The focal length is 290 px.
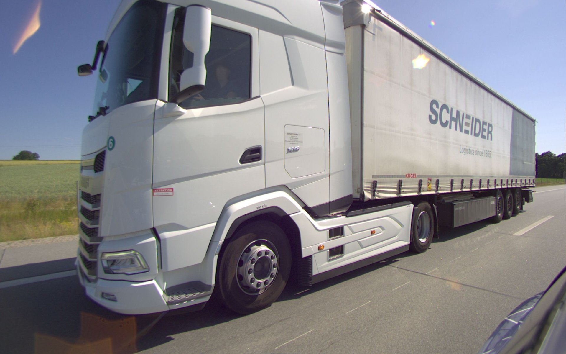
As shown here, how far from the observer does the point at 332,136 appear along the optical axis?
13.0 feet

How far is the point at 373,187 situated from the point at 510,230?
5955 mm

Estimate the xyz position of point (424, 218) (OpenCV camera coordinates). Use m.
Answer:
(3.09, 0.91, 6.22)

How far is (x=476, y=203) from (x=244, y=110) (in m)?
7.05

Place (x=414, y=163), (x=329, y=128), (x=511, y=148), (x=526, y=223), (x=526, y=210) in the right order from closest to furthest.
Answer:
(x=329, y=128) → (x=414, y=163) → (x=526, y=223) → (x=511, y=148) → (x=526, y=210)

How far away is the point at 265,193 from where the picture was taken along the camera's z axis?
3.23 meters

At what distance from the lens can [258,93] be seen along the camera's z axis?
9.23 feet

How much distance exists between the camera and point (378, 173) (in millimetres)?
4591

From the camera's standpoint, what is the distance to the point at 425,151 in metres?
5.63

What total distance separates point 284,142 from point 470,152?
6.16m

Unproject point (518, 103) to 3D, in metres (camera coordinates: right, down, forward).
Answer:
(8.65, -2.44, 10.56)

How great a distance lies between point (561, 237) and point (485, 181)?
6.51ft

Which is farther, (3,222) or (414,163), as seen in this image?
(3,222)

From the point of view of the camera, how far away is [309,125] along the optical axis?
368cm

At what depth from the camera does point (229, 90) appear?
9.60 ft

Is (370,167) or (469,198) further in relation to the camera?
(469,198)

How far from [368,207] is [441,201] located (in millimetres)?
3465

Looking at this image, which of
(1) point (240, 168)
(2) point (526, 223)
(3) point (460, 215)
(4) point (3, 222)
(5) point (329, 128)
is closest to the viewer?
(1) point (240, 168)

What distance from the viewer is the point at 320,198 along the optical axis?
3747mm

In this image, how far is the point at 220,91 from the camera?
9.44 feet

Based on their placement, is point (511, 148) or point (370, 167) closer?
point (370, 167)

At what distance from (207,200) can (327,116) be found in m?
1.93

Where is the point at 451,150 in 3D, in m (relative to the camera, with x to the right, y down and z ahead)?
(3.83, -0.49, 6.52)
